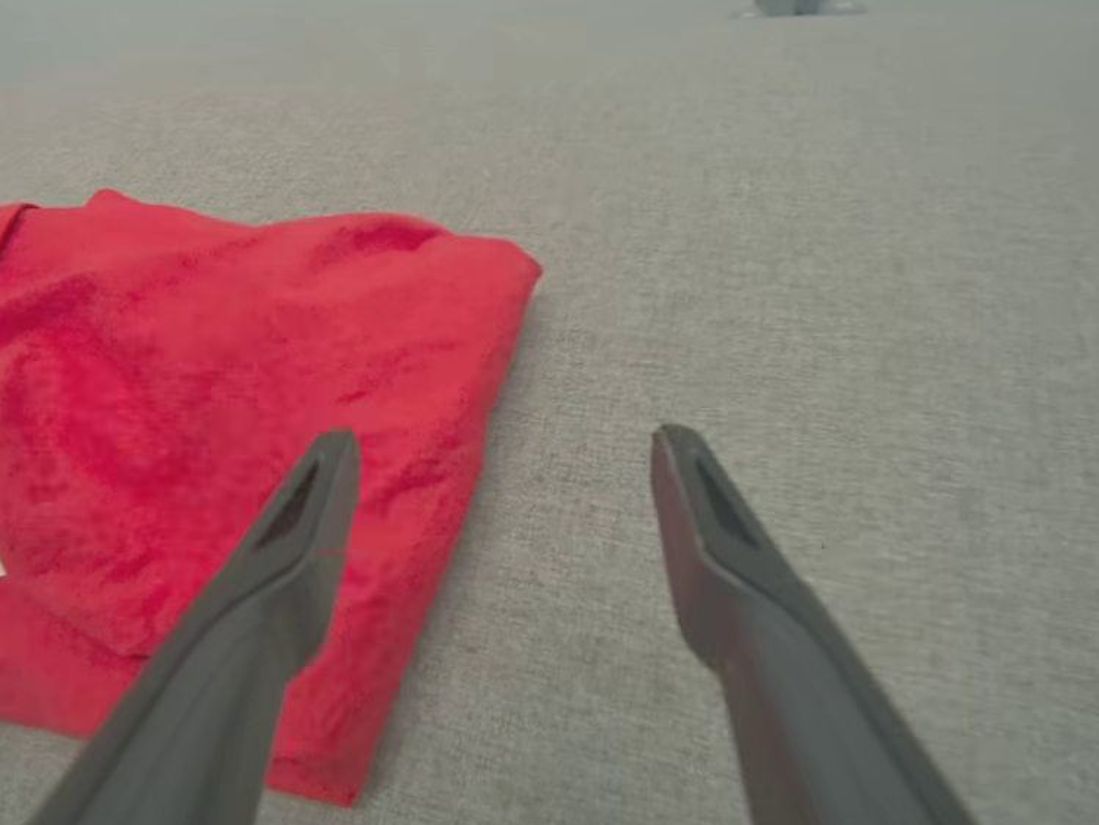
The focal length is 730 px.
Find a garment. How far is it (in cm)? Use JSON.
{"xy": [128, 416], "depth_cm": 19.2}
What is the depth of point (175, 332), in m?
0.19
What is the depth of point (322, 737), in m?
0.14
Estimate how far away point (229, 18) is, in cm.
74.5
